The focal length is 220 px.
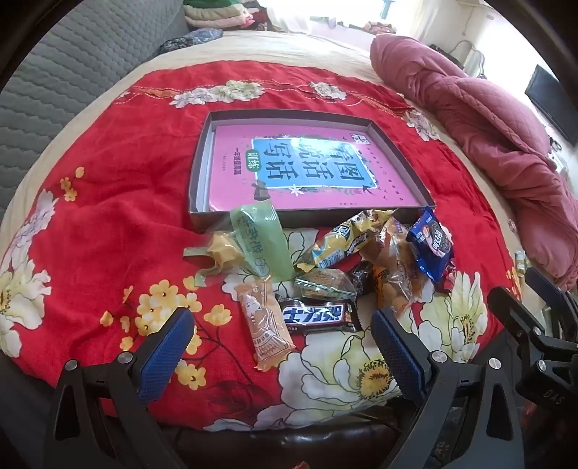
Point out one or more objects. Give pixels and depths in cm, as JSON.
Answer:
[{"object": "tan snack stick", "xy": [266, 321], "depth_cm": 16.2}, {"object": "shallow grey box", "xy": [385, 149], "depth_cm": 33.9}, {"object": "green packet", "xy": [260, 238], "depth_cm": 19.9}, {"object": "dark chocolate bar", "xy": [318, 315], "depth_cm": 18.1}, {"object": "yellow wrapper", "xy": [340, 242], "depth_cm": 20.3}, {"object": "pink book", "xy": [300, 170], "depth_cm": 28.5}]

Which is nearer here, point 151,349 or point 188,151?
point 151,349

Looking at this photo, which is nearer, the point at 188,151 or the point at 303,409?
the point at 303,409

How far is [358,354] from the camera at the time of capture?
0.174 metres

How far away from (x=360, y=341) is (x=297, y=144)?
0.283 m

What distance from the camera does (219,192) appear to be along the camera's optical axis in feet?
0.808

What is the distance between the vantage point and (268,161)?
0.289 m

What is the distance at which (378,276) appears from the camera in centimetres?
18.7

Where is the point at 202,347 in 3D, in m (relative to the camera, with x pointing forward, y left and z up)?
(0.156, 0.065, -0.080)

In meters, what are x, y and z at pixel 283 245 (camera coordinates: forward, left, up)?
(0.201, 0.001, 0.002)

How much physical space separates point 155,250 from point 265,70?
1.892ft

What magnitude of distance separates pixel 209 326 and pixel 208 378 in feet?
0.143

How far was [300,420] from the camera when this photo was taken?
151mm

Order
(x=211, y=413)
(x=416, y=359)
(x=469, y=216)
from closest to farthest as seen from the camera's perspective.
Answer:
(x=416, y=359) < (x=211, y=413) < (x=469, y=216)

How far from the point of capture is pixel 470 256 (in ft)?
0.791

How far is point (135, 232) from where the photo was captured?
7.54 inches

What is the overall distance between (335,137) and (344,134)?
2.8 cm

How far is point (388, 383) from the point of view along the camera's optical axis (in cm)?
16.5
